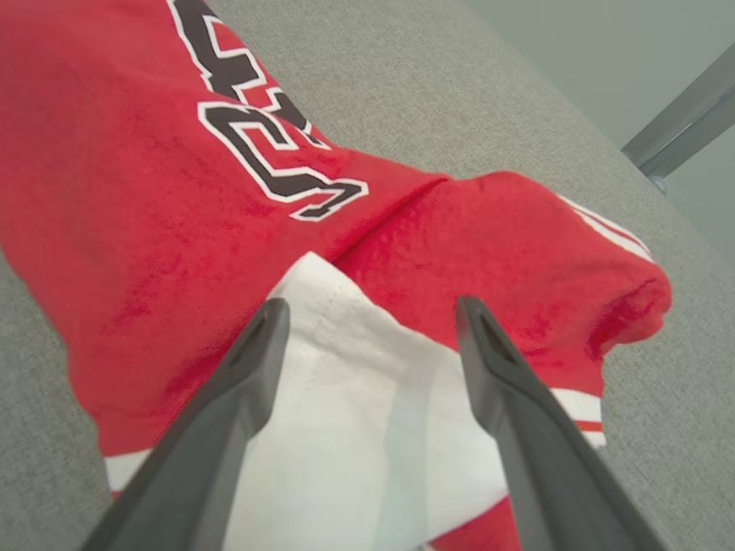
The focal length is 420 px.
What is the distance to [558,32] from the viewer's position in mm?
603

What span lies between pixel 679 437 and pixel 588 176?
6.66 inches

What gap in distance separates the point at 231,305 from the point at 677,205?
0.69 m

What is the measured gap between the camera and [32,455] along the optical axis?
128 millimetres

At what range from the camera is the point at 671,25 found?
505 millimetres

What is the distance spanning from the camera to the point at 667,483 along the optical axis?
7.30 inches

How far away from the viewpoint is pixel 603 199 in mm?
278

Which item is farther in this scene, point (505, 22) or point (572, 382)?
point (505, 22)

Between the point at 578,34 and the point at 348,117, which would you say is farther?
the point at 578,34

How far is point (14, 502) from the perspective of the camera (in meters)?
0.12

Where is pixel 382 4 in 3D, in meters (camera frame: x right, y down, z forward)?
(0.011, -0.202, 0.308)

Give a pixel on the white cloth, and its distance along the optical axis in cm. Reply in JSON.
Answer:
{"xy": [356, 411], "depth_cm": 11.8}

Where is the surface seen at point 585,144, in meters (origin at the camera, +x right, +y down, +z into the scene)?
(0.164, -0.099, 0.316)

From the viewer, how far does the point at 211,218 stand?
0.13 m

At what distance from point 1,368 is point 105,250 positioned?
0.201 feet

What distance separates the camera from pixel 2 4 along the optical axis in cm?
13.6

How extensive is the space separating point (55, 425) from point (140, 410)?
0.05 meters

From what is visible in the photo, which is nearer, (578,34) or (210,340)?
(210,340)
